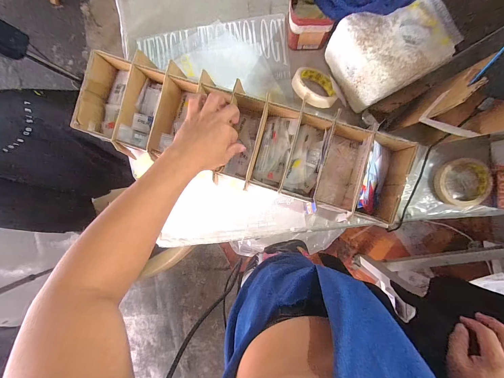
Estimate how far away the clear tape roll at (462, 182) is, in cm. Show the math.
Edge pixels: (432, 182), (493, 182)
Actual size ≈ 11.9 cm
Size in the image = 493 - 432 = 61 px
Focal length ≈ 240 px
Distance = focal length · actual size / size in the image = 240 · 11.9 / 61 = 46.8 cm
